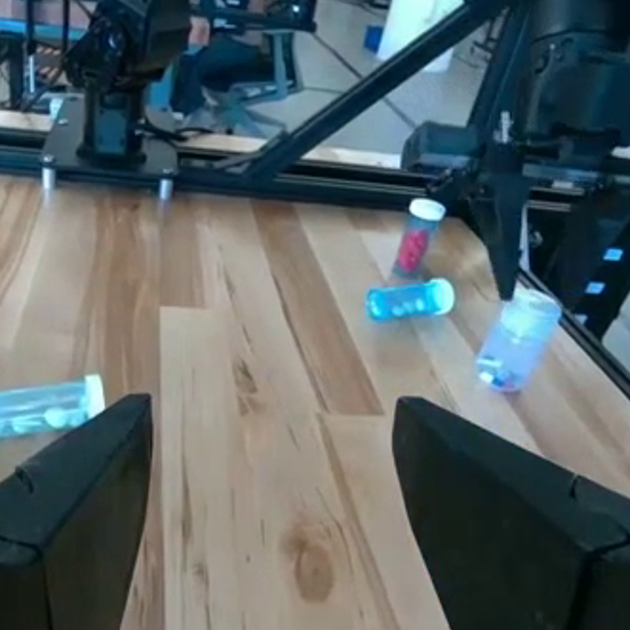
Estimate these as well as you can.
The upright bottle located at (x=514, y=339) closer than 700 mm to the fingertips? True or false? true
Is the pink bottle located at (x=419, y=240) within a radius of 200 mm around the gripper fingertips? True or false? false
